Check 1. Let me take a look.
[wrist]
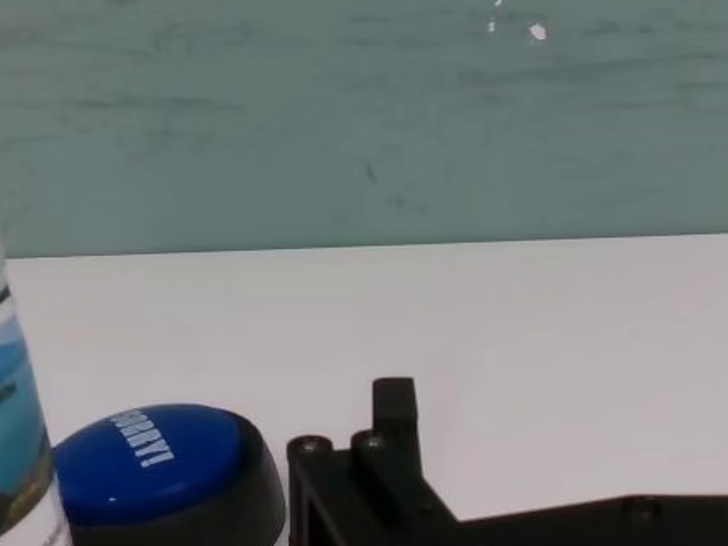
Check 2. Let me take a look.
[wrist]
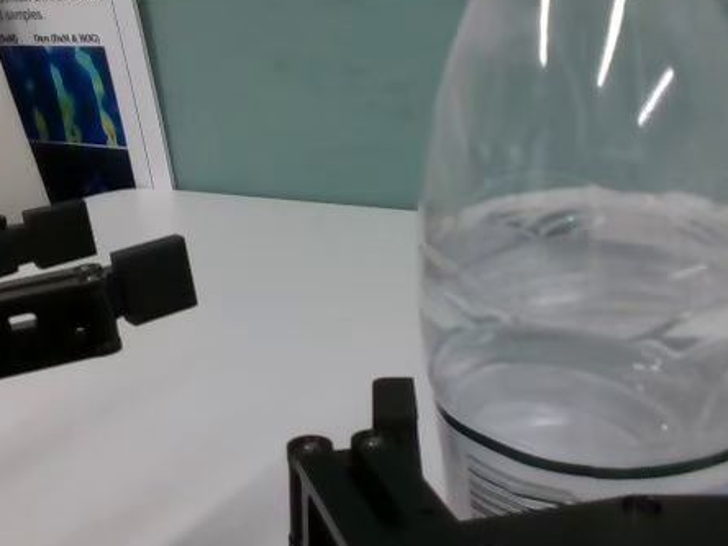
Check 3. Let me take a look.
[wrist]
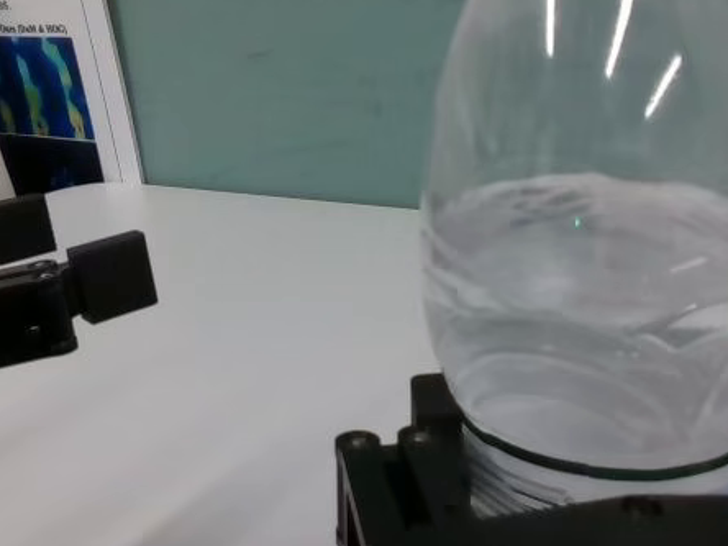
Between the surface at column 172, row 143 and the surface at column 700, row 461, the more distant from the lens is the surface at column 172, row 143.
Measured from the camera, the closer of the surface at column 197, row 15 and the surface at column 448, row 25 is the surface at column 448, row 25.
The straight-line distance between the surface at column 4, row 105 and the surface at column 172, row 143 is 182 millimeters.
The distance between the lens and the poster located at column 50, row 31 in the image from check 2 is 835 millimeters.
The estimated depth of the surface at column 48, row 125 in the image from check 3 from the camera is 852 millimeters.
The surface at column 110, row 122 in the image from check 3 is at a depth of 812 millimeters.
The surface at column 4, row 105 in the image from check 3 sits 873 millimeters from the camera.
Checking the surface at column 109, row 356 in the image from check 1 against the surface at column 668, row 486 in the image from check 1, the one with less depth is the surface at column 668, row 486 in the image from check 1.
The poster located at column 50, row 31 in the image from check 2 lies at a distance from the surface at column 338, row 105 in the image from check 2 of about 284 millimeters.
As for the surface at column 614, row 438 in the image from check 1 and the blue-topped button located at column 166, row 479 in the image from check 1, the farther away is the surface at column 614, row 438 in the image from check 1.
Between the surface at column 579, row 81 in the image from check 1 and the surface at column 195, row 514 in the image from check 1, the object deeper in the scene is the surface at column 579, row 81 in the image from check 1.
